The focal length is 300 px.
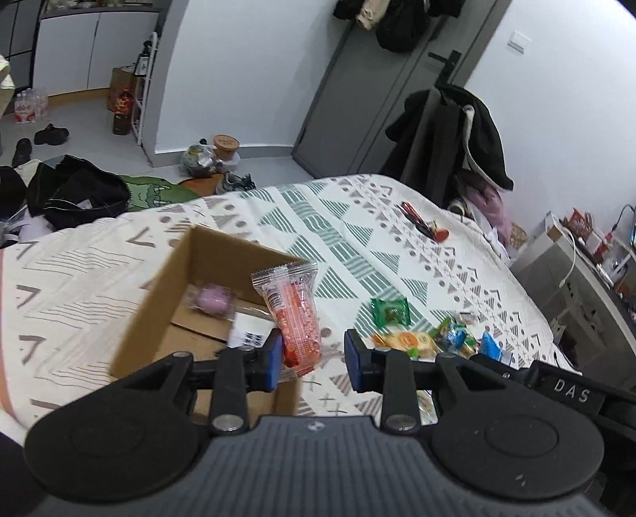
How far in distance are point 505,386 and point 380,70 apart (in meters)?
1.616

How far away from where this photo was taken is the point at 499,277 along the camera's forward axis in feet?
2.307

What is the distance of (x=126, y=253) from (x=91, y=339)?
13.9 centimetres

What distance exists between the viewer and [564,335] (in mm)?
767

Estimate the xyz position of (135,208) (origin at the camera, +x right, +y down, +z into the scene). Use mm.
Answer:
(-715, -225, 1012)

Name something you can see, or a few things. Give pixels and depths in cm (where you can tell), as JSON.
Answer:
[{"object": "pink snack", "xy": [213, 300], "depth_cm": 33.6}, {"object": "orange-red snack packet", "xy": [296, 314], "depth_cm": 13.8}, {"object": "patterned bedspread", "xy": [338, 223], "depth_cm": 60.3}, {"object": "cluttered desk", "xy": [576, 271]}, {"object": "open cardboard box", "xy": [159, 318], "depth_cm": 27.7}]

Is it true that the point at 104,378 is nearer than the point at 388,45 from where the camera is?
Yes

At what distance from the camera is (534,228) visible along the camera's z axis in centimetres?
98.1

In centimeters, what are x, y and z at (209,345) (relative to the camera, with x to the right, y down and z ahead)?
(-12.2, 9.4, 31.9)

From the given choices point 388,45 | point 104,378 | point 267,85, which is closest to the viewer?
point 104,378

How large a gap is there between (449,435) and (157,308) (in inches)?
11.27

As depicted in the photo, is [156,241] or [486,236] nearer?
[156,241]

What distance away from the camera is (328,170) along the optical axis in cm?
169.6

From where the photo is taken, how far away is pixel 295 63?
4.339 feet

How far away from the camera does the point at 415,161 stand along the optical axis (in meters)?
0.894

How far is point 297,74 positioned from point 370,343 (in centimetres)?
153.8

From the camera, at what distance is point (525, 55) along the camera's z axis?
76.1 cm

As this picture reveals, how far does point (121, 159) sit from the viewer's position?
3.916 feet
